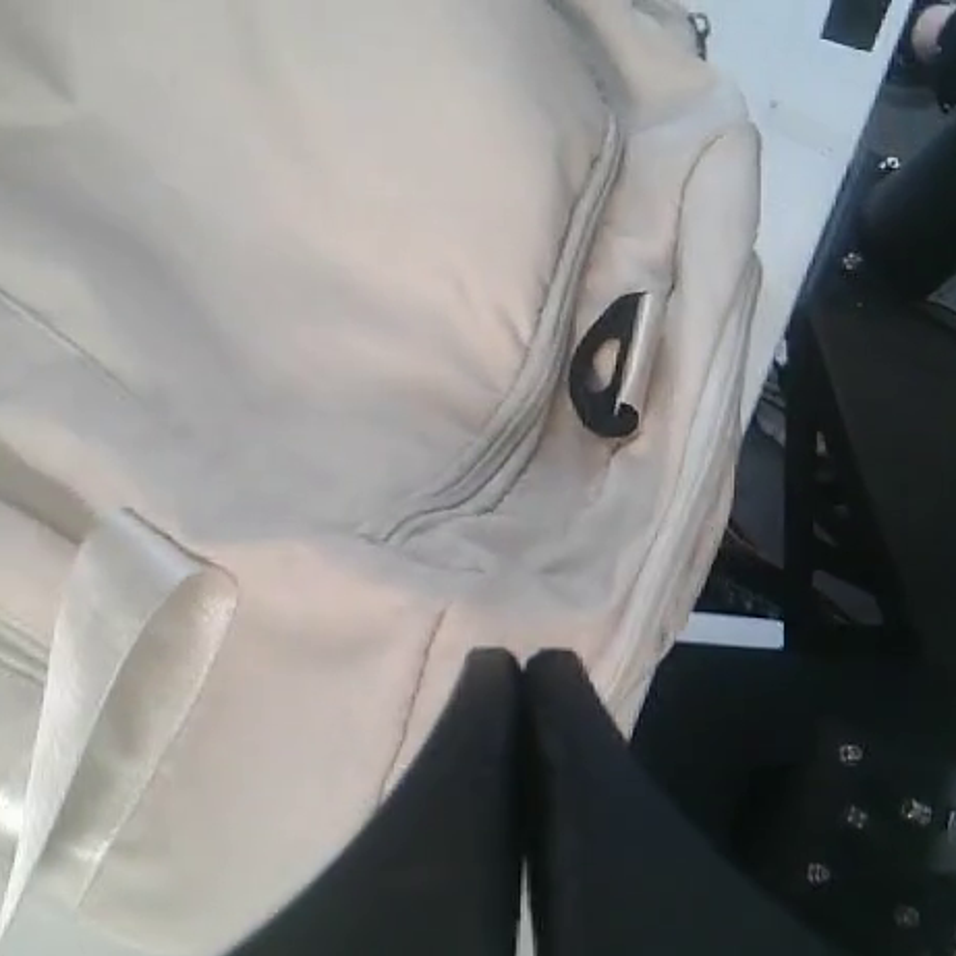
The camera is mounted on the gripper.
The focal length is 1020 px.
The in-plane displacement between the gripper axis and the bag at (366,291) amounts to 49 mm left and 3 mm up.
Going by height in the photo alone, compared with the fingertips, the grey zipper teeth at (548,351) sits higher.
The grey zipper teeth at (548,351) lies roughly 218 mm from the fingertips.
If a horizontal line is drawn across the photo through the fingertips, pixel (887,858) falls below it.
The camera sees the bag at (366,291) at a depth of 339 mm.
